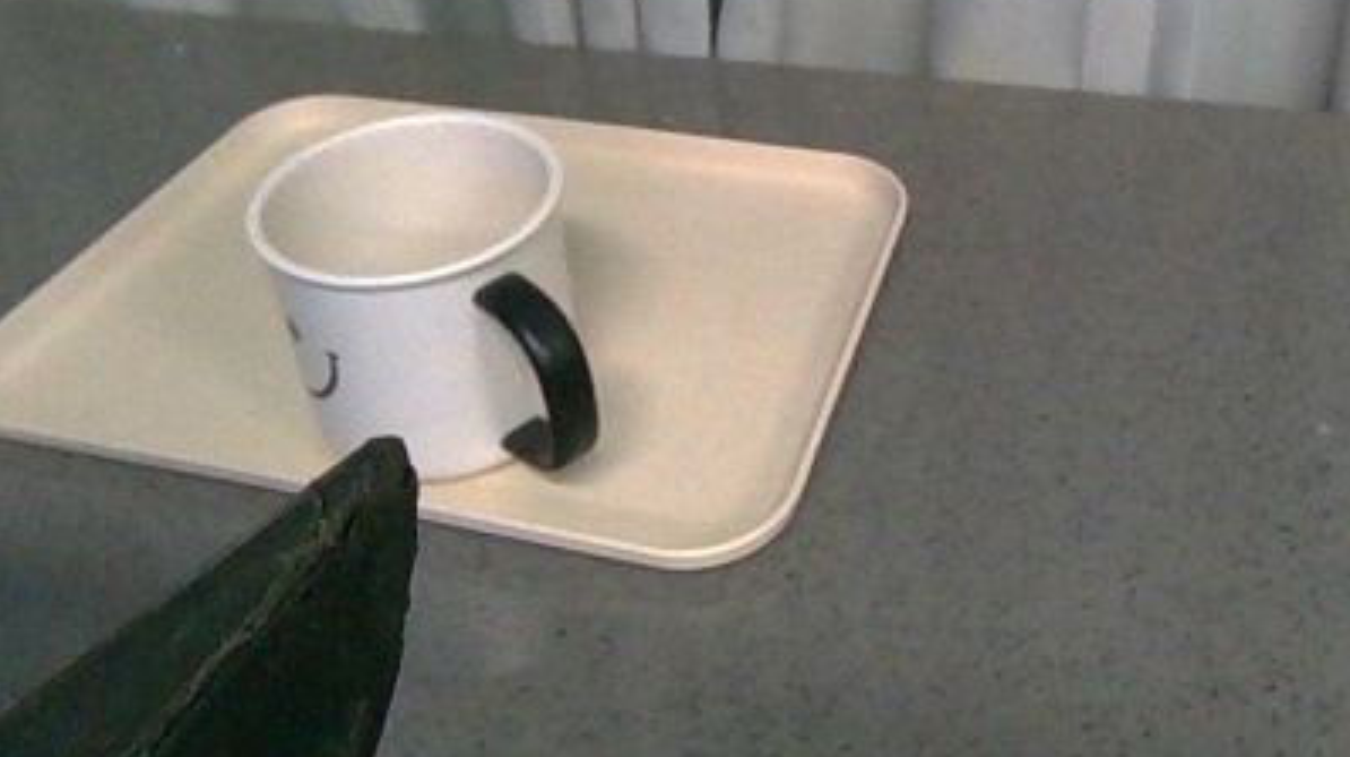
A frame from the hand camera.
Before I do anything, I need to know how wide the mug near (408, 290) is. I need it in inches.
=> About 3.3 in, judging by the image.
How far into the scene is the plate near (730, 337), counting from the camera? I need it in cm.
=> About 49.7 cm.
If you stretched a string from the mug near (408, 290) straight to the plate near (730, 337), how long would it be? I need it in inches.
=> Close to 5.5 in.
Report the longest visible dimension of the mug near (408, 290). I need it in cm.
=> Probably 11.9 cm.
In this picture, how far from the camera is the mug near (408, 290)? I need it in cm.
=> About 38.5 cm.
